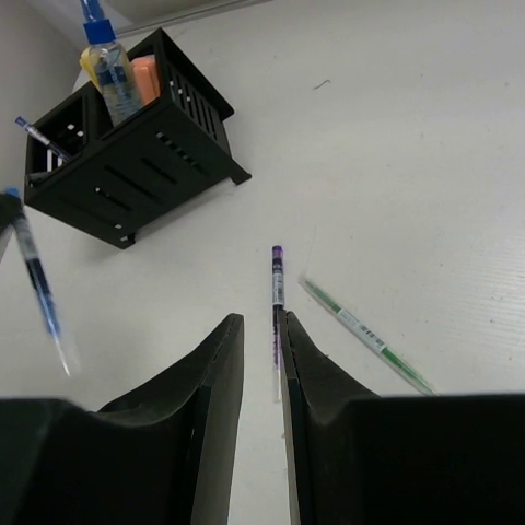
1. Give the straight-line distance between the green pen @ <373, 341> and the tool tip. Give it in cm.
around 21.4 centimetres
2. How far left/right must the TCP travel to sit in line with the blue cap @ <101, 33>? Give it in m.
left 0.139 metres
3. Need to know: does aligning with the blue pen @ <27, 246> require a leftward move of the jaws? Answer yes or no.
yes
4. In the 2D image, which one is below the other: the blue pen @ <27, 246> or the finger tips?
the finger tips
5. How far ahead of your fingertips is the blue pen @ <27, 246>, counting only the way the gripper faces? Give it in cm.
around 11.6 centimetres
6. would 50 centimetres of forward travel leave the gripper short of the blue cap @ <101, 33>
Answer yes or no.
no
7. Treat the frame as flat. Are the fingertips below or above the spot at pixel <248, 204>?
below
